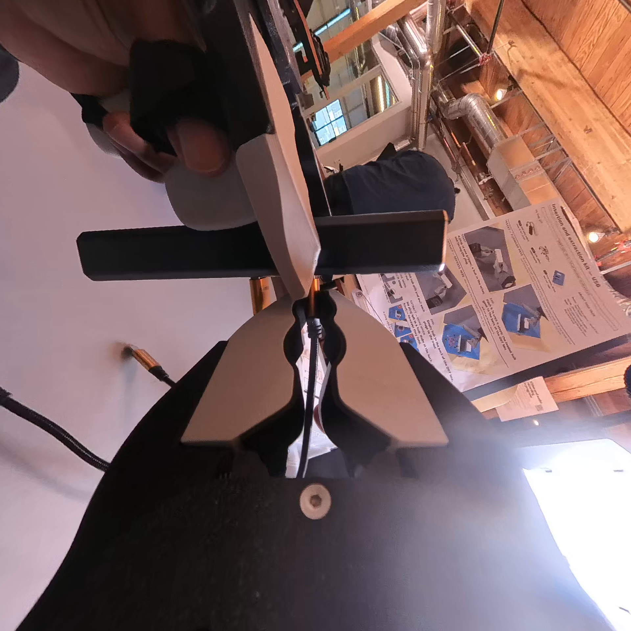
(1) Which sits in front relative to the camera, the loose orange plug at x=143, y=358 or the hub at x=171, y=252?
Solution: It's the hub.
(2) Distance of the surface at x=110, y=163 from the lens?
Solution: Its depth is about 26.3 centimeters.
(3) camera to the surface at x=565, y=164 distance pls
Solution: Depth: 299.8 centimeters.
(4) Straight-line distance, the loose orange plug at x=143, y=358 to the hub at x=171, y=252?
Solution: Best guess: 12.6 centimeters.
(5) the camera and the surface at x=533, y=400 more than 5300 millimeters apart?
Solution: no
